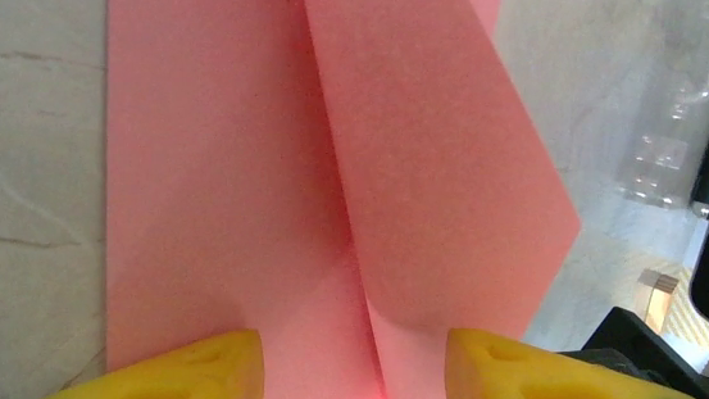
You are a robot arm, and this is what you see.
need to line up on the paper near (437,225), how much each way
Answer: right by 1.7cm, up by 1.6cm
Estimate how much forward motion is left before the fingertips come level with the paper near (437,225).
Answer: 1.9cm
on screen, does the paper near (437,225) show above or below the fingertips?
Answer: above
